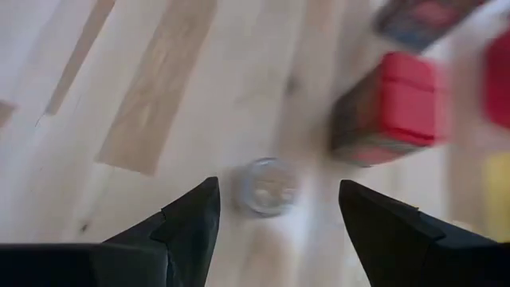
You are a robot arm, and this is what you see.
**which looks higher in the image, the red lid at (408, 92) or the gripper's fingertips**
In the image, the red lid at (408, 92) appears higher than the gripper's fingertips.

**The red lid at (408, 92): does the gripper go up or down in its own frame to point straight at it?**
For pointing at the red lid at (408, 92), the required vertical shift in the tool frame is up.

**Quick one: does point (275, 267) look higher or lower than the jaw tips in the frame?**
In the frame, point (275, 267) appears lower than the jaw tips.

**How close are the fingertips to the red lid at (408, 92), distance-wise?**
The red lid at (408, 92) is located 12.5 cm from the end effector's fingertips.

